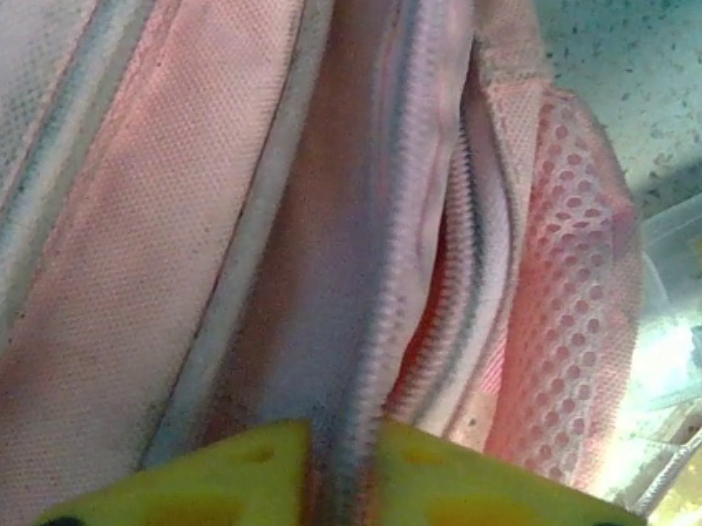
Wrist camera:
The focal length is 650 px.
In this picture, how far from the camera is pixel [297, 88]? ~4 in
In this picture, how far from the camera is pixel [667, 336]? ~6 in
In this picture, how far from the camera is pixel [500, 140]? ~4 in
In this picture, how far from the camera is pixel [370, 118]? ~4 in
